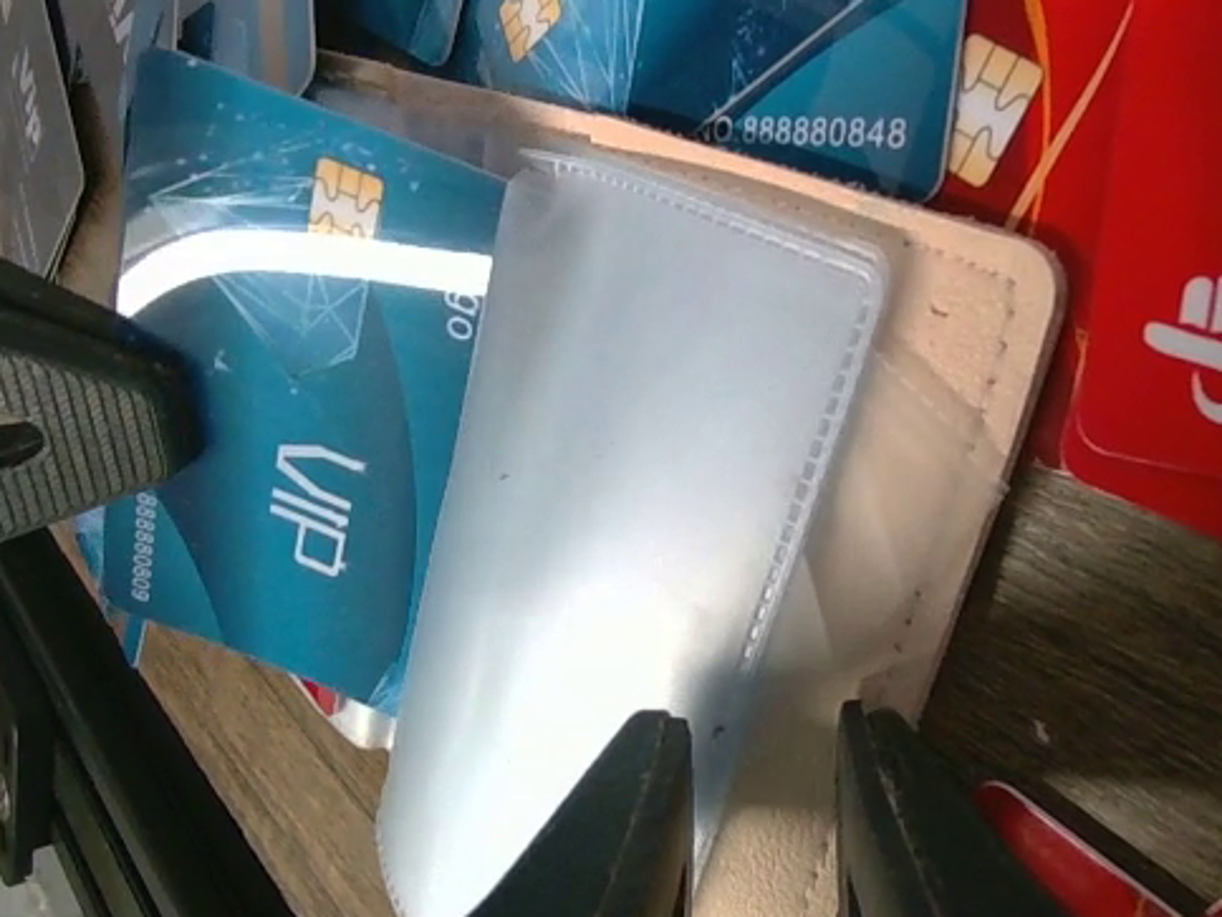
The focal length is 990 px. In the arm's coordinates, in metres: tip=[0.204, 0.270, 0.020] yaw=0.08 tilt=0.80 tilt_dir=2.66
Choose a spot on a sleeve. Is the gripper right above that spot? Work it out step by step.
Sleeve: pixel (627, 541)
Going straight down, the gripper lands at: (778, 762)
Gap right in the image ≈ -0.016 m
Gap up in the image ≈ 0.020 m
Image right, in the arm's axes = (cos(yaw), sin(yaw)) = (cos(0.08), sin(0.08)) = (0.997, 0.080)
Image up, in the arm's axes = (-sin(yaw), cos(yaw)) = (-0.080, 0.997)
Move = gap right × image right + gap up × image up = -0.016 × (0.997, 0.080) + 0.020 × (-0.080, 0.997) = (-0.018, 0.019) m
Goal = tip + move = (0.204, 0.270) + (-0.018, 0.019) = (0.186, 0.289) m
Length of the move = √((-0.018)² + 0.019²) = 0.026 m
Lined up (within 0.02 m)? 0.026 ≥ 0.02, so no
